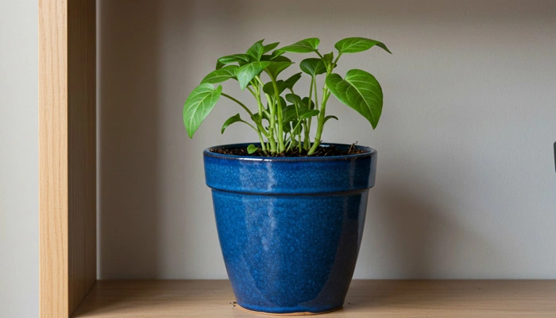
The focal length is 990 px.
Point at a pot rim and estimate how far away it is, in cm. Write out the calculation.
Pixel: (287, 158)
Opposite edges: (202, 153), (374, 153)
Apparent size = 374 - 202 = 172 px
Physical size ≈ 15.6 cm
Depth = focal length × physical size / apparent size = 990 × 15.6 / 172 = 89.8 cm
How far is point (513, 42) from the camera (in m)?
1.033
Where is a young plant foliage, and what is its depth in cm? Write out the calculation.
Pixel: (283, 90)
Opposite edges: (183, 106), (377, 82)
Apparent size = √((377 - 183)² + (106 - 82)²) = 195 px
Physical size ≈ 17.5 cm
Depth = focal length × physical size / apparent size = 990 × 17.5 / 195 = 88.8 cm
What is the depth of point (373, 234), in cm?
104.6
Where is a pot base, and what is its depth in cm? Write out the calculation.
Pixel: (288, 313)
Opposite edges: (236, 304), (341, 308)
Apparent size = √((341 - 236)² + (308 - 304)²) = 105 px
Physical size ≈ 9.5 cm
Depth = focal length × physical size / apparent size = 990 × 9.5 / 105 = 89.6 cm
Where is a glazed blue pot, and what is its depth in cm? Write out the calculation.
Pixel: (291, 226)
Opposite edges: (287, 158), (292, 312)
Apparent size = √((292 - 287)² + (312 - 158)²) = 154 px
Physical size ≈ 13.6 cm
Depth = focal length × physical size / apparent size = 990 × 13.6 / 154 = 87.4 cm
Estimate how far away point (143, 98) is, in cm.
102.9
